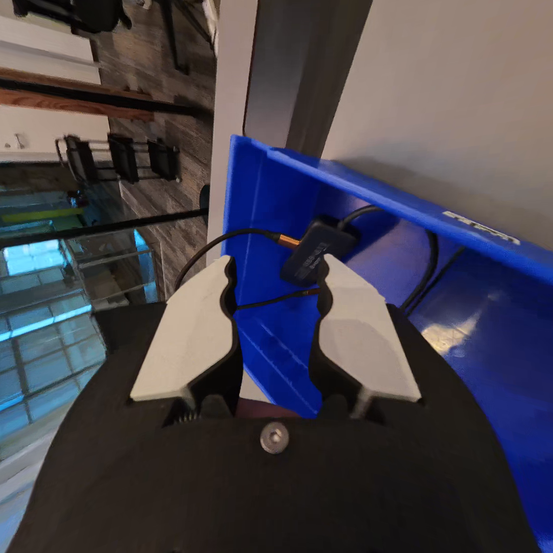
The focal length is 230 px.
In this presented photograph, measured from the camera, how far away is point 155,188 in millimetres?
2555

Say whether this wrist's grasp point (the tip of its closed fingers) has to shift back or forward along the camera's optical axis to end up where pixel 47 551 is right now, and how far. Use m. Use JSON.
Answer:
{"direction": "back", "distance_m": 0.106}

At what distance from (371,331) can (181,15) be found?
2170 mm

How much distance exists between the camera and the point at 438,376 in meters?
0.065

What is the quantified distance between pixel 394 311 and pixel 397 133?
0.154 metres

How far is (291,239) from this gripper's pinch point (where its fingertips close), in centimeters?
6.7

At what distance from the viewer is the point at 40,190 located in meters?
3.951

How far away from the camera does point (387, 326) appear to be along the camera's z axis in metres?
0.080

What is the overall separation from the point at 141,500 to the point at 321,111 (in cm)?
25.9

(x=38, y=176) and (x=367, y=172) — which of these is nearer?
(x=367, y=172)

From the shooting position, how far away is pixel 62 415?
3655mm

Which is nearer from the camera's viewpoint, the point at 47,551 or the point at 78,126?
the point at 47,551

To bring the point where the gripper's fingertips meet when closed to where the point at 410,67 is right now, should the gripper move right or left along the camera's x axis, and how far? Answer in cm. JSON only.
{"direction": "right", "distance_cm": 9.0}

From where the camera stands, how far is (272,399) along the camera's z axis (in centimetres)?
22.6

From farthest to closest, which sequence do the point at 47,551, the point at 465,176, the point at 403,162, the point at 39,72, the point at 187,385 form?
the point at 39,72
the point at 403,162
the point at 465,176
the point at 187,385
the point at 47,551

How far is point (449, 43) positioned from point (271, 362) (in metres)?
0.285

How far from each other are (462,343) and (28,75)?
8.457 feet

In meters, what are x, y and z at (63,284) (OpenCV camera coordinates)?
(-4.437, 0.177, 4.827)

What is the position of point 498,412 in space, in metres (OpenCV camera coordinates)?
(0.175, 0.107, 0.183)

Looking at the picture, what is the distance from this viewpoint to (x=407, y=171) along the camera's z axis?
17.6 centimetres

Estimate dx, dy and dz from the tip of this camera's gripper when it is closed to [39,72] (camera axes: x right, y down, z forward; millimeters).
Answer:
(-2390, -2048, 2198)

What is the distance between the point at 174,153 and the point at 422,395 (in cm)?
239.1

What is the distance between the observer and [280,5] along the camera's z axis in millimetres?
204

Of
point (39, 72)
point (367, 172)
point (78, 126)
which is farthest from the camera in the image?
point (78, 126)

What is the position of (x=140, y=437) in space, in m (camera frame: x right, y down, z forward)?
(-0.031, 0.036, 0.052)

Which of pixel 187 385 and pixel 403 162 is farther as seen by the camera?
pixel 403 162

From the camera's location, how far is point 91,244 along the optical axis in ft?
12.305
